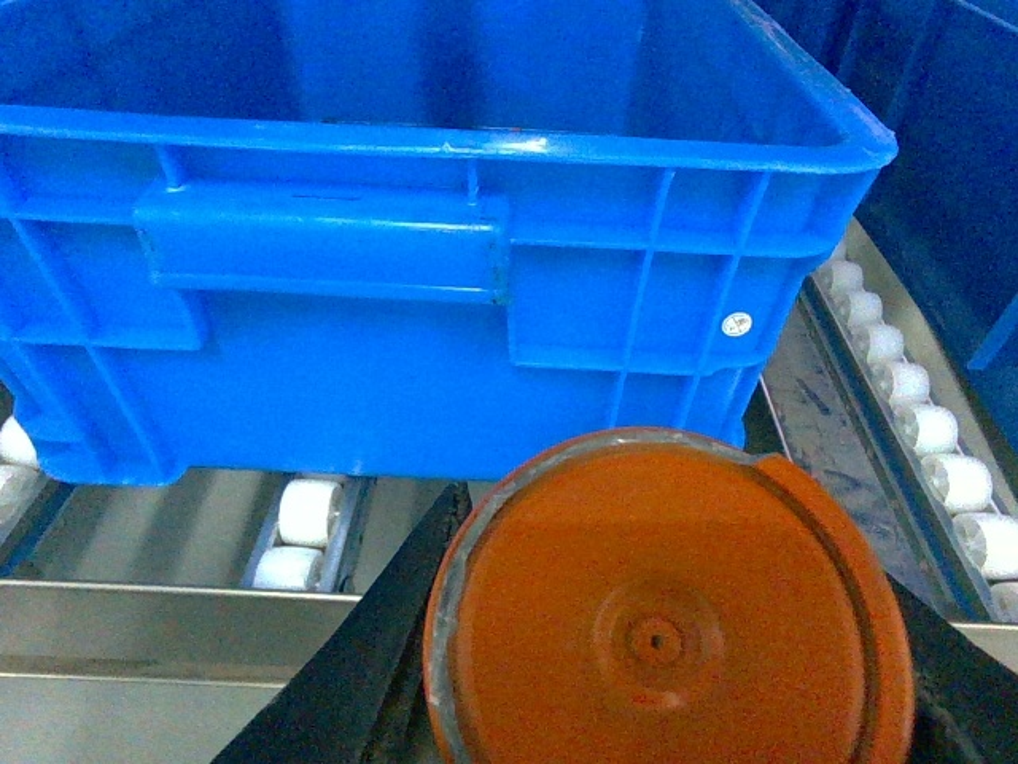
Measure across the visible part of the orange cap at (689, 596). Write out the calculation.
Real span ≈ 4.7 cm
Opposite edges: (431, 596), (893, 596)
Span in pixels = 893 − 431 = 462 px
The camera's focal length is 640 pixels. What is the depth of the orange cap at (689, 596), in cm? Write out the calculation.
Distance = focal length × real span / span in pixels = 640 × 4.7 / 462 = 6.5 cm
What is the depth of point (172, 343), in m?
0.211
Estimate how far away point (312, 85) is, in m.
0.547
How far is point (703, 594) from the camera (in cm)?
6.4
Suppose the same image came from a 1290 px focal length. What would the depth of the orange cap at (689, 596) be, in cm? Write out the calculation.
Distance = focal length × real span / span in pixels = 1290 × 4.7 / 462 = 13.1 cm
